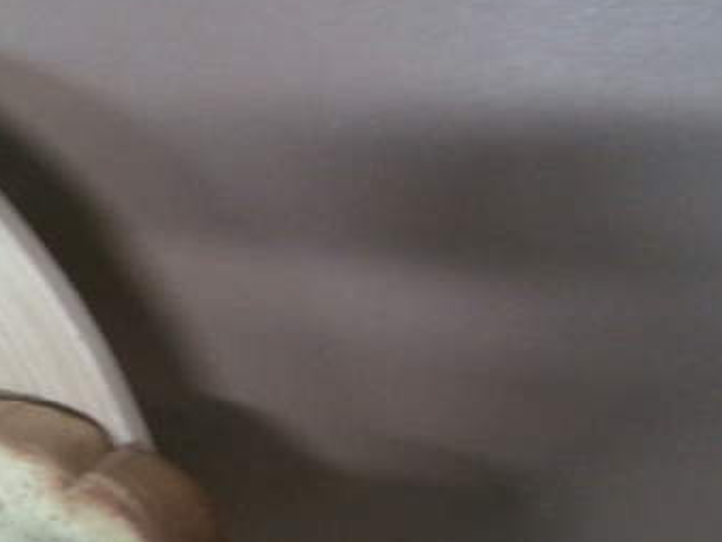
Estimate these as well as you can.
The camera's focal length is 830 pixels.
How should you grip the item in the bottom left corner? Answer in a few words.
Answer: Gently, without squashing it
distance camera the surface at (x=417, y=340)
Answer: Depth: 195 millimetres.
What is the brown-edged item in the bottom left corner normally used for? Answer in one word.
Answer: Eating
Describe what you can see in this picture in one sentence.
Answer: A piece of bread and the curved edge of a pale, plate-like object are partly visible at the left, next to a plain grey surface with soft dark shadows.
So how far away from us is the bread at (x=1, y=536) in this picture?
Answer: It's roughly 167 millimetres from the lens.
